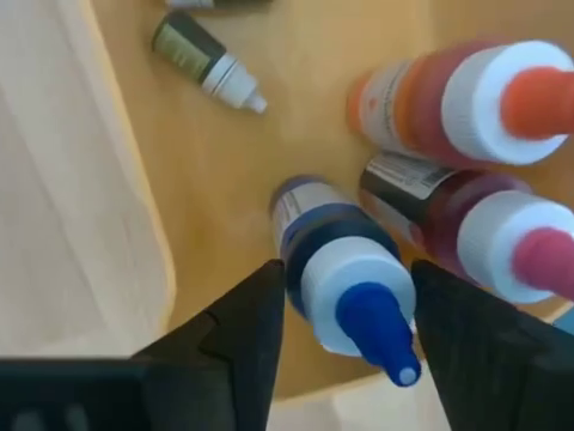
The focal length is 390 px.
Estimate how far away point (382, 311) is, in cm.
8.2
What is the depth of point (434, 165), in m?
0.134
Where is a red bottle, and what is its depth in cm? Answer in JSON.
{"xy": [501, 235], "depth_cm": 9.8}
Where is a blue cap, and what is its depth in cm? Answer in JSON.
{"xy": [368, 315], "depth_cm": 8.3}
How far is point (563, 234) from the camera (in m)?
0.092
